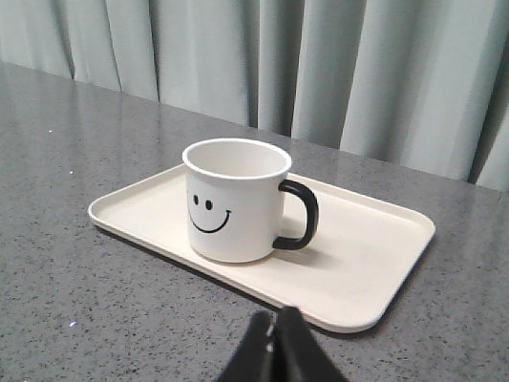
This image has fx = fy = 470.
Prompt: would the mug be more than 6 cm across
Response: yep

Prompt: How far away from the viewer does the mug sit?
Response: 36.7 cm

